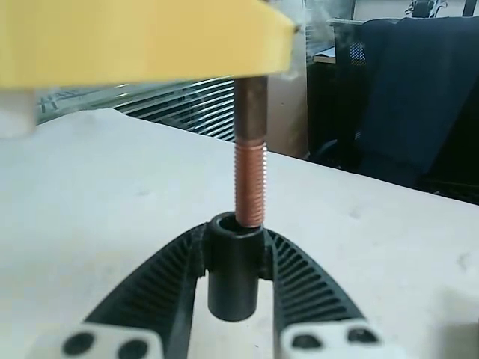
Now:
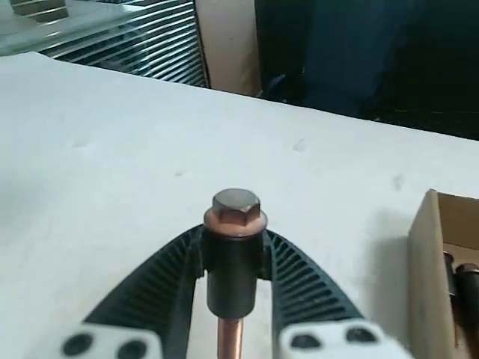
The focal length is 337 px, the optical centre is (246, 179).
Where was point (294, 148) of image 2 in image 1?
[349, 213]
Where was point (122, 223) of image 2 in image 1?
hidden
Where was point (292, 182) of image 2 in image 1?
[347, 249]
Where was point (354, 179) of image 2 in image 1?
[414, 253]
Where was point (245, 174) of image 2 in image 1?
[298, 235]
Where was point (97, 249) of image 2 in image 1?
hidden
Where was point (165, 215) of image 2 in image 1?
hidden
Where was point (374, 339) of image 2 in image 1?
on the gripper
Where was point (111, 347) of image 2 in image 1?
on the gripper
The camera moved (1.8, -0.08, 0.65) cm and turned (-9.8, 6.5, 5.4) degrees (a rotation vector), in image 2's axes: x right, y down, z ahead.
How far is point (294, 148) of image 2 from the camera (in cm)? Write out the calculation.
In image 1: (349, 213)
Lens distortion: small
Corrected for the turn = (349, 213) rotated by (9.8, -6.5, -5.4) degrees = (308, 147)
Disparity in x = 308 - 294 = 14 px
Pixels from centre = 308 - 246 = 62 px
Depth = (focal length * move right - pixels from centre * move ahead) / disparity = (337 * 1.8 - 62 * 0.65) / 14 = (606.6 - 40.3) / 14 = 566.3 / 14 = 40.4 cm
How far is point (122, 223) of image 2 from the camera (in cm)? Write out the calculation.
In image 1: hidden, so can't triangulate
Depth by eye: about 30.4 cm
